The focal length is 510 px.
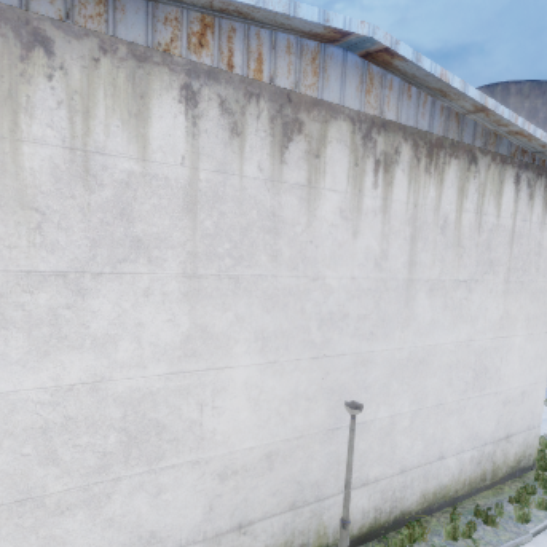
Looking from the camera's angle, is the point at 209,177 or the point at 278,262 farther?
the point at 278,262

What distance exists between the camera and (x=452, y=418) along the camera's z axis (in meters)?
10.9

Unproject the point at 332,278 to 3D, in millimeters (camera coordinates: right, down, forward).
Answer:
(1017, 116, 8535)

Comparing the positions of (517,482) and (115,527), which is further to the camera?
(517,482)

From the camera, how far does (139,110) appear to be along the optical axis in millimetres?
6571

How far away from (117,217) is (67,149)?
899 millimetres

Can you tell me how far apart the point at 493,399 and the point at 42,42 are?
11.2 metres

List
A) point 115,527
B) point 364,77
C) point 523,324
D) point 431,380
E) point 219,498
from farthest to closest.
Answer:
point 523,324
point 431,380
point 364,77
point 219,498
point 115,527

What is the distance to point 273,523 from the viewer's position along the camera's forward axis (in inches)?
322

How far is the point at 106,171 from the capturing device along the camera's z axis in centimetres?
637

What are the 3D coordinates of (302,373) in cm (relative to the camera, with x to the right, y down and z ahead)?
(50, 169, 830)

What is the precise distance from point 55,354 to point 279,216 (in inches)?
144

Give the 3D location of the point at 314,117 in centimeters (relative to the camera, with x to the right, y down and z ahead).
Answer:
(67, -233, 810)

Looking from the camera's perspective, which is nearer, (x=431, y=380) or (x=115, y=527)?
(x=115, y=527)

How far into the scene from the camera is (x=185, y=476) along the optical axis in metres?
7.19

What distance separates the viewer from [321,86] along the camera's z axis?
26.7ft

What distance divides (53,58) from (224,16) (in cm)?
226

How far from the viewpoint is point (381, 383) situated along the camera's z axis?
9.44 meters

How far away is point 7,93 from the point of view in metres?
5.78

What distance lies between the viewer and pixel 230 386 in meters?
7.53

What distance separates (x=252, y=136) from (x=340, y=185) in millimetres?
1776

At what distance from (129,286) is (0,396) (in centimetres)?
192

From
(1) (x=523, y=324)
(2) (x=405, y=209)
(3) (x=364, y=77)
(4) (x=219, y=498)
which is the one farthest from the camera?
(1) (x=523, y=324)
